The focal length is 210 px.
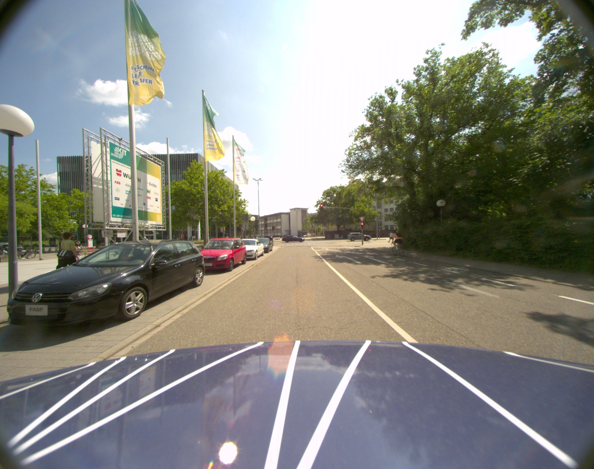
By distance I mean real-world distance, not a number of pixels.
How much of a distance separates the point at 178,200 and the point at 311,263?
71.5 feet

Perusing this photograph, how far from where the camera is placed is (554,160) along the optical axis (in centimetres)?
829

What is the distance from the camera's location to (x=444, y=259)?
12.7 meters

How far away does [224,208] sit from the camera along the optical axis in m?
27.2

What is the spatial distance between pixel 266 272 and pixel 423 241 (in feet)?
42.6

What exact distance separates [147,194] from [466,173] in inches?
746

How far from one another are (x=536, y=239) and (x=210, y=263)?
13.5m

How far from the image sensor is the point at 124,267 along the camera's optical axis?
556cm

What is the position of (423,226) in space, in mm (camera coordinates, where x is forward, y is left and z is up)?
(18249, -10993, 914)

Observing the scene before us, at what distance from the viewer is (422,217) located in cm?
1697

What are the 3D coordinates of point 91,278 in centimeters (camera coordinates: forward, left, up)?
(396, 393, -79)

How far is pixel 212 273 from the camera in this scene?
9.69m

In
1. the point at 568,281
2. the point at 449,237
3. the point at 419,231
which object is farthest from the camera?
the point at 419,231

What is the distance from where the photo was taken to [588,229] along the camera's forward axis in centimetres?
706

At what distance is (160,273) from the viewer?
4631 mm

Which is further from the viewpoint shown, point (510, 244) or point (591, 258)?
point (510, 244)

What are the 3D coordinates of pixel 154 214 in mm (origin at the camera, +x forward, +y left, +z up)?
(10154, 6992, 1099)

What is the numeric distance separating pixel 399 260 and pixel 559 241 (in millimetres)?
6551

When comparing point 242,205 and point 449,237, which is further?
point 242,205

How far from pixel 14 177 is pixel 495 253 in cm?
5508

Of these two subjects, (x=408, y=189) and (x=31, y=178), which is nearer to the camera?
(x=408, y=189)

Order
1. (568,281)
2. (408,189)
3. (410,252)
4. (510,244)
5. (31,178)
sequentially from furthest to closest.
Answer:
1. (31,178)
2. (408,189)
3. (410,252)
4. (510,244)
5. (568,281)

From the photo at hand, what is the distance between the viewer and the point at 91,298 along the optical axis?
346 cm
